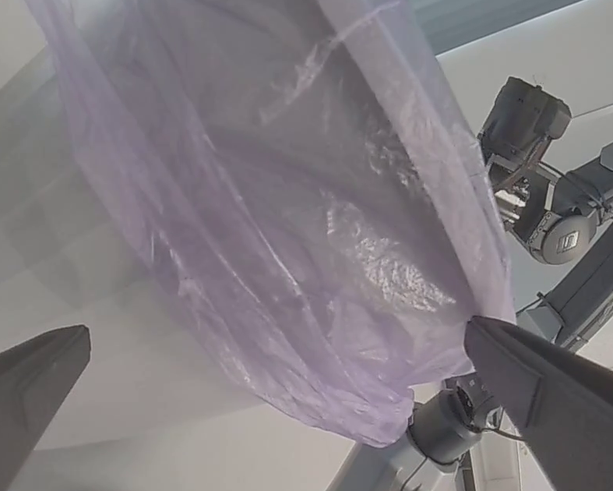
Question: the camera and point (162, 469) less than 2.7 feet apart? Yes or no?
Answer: Yes

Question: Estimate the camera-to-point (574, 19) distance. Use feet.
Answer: 5.2

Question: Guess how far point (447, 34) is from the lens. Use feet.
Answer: 5.3

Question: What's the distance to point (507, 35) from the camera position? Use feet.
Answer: 5.8

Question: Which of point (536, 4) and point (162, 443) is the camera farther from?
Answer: point (536, 4)

